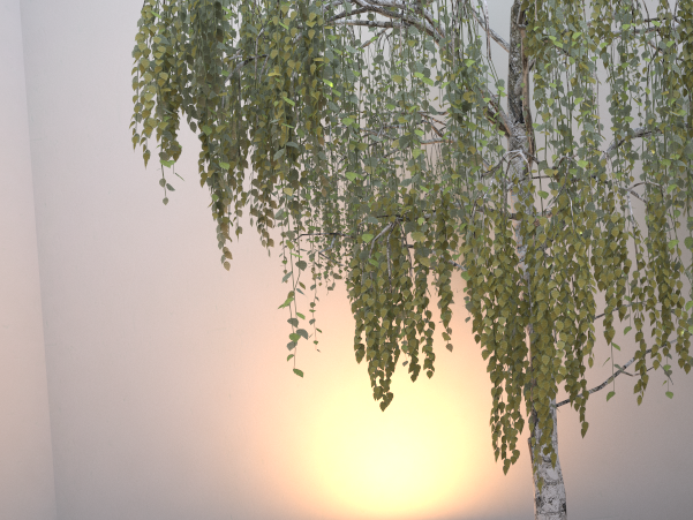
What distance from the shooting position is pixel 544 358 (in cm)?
209

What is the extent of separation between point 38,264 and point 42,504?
102 centimetres

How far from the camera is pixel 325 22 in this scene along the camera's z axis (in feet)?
8.81

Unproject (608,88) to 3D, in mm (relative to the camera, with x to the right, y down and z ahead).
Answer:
(945, -678, 3733)

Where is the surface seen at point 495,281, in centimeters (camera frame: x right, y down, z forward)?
(31, 5, 221)

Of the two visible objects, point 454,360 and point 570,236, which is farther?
point 454,360

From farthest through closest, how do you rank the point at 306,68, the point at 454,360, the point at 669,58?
the point at 454,360 > the point at 306,68 > the point at 669,58

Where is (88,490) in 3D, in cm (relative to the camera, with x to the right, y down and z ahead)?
(-102, 99, 473)

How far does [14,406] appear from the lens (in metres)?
4.70

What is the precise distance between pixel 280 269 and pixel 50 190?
3.67ft

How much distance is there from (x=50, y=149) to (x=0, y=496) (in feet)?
4.77

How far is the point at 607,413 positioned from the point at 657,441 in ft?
0.75

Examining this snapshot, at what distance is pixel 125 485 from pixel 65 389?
497mm

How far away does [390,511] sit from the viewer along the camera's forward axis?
407 centimetres

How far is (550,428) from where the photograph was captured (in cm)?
222

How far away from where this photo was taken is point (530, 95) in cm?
388

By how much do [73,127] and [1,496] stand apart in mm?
1544

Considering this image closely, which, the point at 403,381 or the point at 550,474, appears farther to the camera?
the point at 403,381

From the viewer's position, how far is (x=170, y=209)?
462 cm

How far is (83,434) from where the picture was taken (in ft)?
15.6

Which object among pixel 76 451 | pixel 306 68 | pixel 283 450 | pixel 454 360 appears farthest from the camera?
pixel 76 451

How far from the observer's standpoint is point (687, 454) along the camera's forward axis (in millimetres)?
3495
